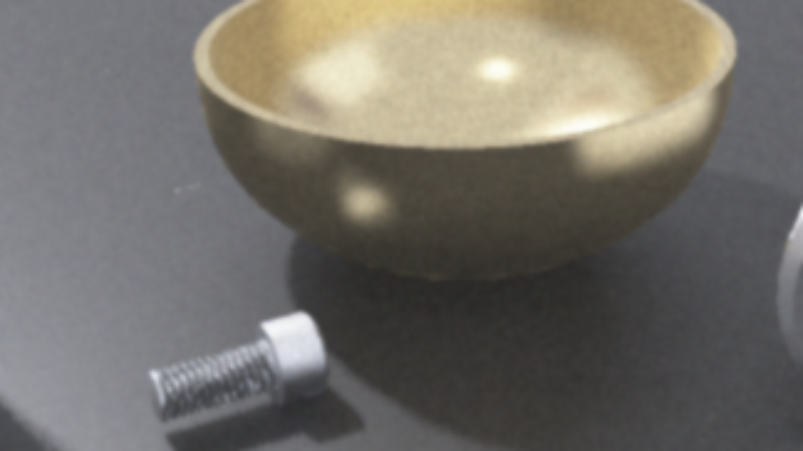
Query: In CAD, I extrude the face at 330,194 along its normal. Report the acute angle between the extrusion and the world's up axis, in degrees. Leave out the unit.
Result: 79
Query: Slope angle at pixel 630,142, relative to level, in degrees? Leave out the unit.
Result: 89
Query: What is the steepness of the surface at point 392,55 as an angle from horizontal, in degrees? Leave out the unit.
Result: 62
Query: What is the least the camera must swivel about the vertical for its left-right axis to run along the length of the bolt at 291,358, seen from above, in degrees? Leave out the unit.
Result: 26
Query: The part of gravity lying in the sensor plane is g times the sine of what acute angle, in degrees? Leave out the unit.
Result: 62
